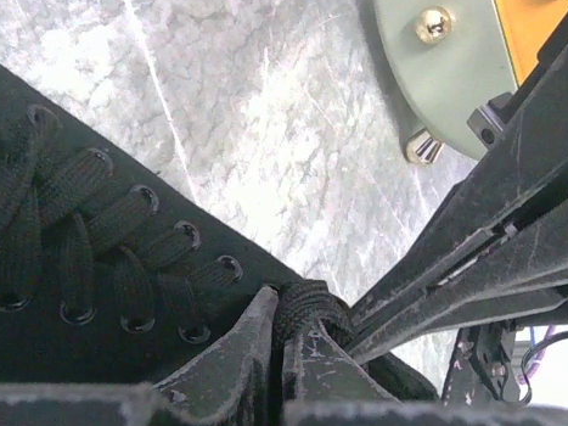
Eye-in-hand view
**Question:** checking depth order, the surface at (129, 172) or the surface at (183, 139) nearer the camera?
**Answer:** surface at (129, 172)

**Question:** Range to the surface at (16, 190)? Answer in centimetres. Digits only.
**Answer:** 13.1

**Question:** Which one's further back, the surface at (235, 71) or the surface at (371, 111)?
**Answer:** surface at (371, 111)

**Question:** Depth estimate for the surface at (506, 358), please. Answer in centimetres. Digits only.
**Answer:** 44.4

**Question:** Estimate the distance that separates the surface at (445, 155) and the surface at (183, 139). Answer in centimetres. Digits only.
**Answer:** 29.2

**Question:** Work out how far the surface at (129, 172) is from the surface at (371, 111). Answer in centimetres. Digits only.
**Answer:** 24.9

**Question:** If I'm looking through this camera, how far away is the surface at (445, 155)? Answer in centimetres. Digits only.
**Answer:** 46.0

